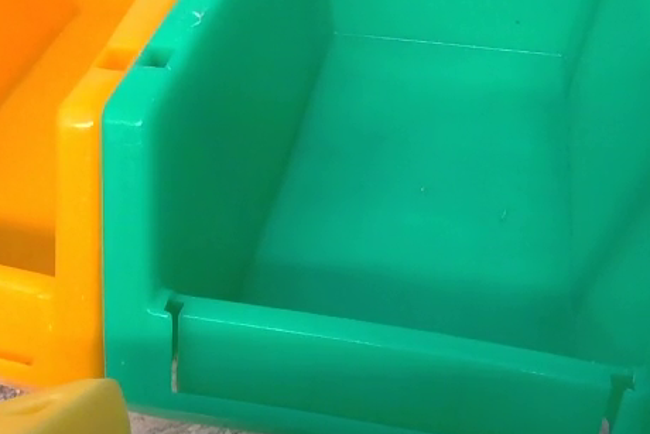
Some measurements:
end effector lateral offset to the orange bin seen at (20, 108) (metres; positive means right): -0.14
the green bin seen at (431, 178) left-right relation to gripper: right
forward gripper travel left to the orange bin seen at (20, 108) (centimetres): 14
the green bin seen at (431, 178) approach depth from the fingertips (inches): 4
